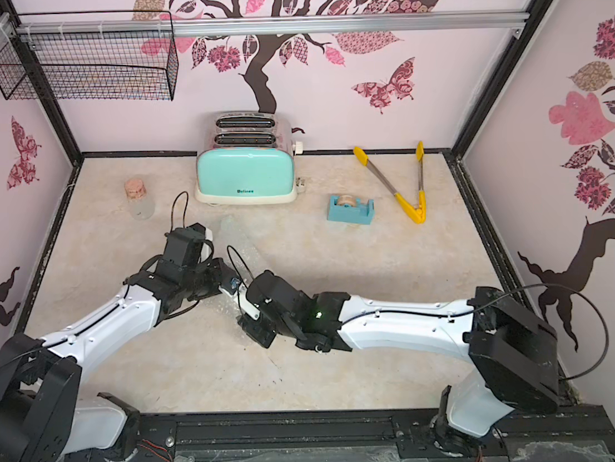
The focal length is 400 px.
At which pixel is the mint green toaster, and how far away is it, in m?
(250, 159), 0.991 m
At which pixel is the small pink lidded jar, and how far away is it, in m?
(141, 207), 1.068 m
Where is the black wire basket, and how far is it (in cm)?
(38, 60), 100.4 cm
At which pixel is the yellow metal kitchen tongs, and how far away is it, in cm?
(418, 213), 106.2 cm
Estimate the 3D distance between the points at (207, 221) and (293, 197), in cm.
24.3
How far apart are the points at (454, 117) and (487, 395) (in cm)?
90.7
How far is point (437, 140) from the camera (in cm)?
125.2
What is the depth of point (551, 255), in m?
0.849
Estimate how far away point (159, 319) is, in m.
0.626
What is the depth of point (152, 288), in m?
0.623
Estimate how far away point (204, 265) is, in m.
0.799
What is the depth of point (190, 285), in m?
0.724
